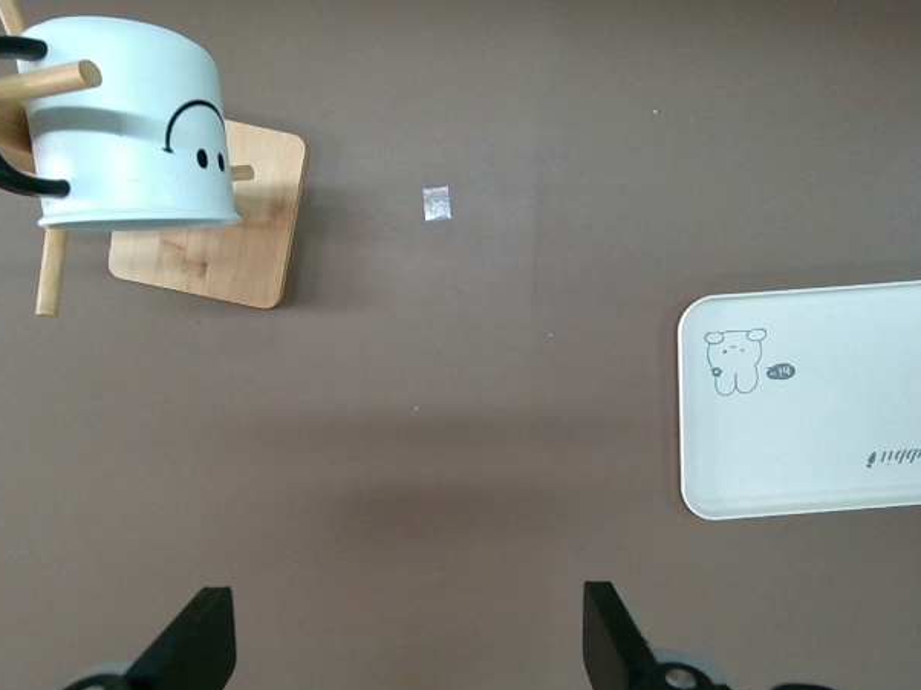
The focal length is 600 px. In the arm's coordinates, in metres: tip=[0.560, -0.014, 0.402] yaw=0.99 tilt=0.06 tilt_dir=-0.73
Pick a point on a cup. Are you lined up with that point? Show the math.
Cup: pixel (130, 149)
Spot straight below the gripper: (443, 377)
Offset right in the picture ≈ -0.133 m
Offset up in the picture ≈ 0.150 m
Picture right, in the arm's axes = (cos(yaw), sin(yaw)) = (cos(0.99), sin(0.99)) = (0.549, 0.836)
Picture up, in the arm's axes = (-sin(yaw), cos(yaw)) = (-0.836, 0.549)
Move = offset right × picture right + offset up × picture up = -0.133 × (0.549, 0.836) + 0.150 × (-0.836, 0.549) = (-0.198, -0.029) m
Target = tip + move = (0.560, -0.014) + (-0.198, -0.029) = (0.362, -0.043) m
Length of the move = √((-0.198)² + (-0.029)²) = 0.200 m
Lined up (within 0.02 m)? 0.200 ≥ 0.02, so no
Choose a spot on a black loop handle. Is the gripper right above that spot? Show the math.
Black loop handle: pixel (28, 184)
Spot straight below the gripper: (443, 377)
Offset right in the picture ≈ -0.174 m
Offset up in the picture ≈ 0.134 m
Picture right, in the arm's axes = (cos(yaw), sin(yaw)) = (cos(0.99), sin(0.99)) = (0.549, 0.836)
Picture up, in the arm's axes = (-sin(yaw), cos(yaw)) = (-0.836, 0.549)
Move = offset right × picture right + offset up × picture up = -0.174 × (0.549, 0.836) + 0.134 × (-0.836, 0.549) = (-0.208, -0.072) m
Target = tip + move = (0.560, -0.014) + (-0.208, -0.072) = (0.352, -0.086) m
Length of the move = √((-0.208)² + (-0.072)²) = 0.220 m
Lined up (within 0.02 m)? 0.220 ≥ 0.02, so no
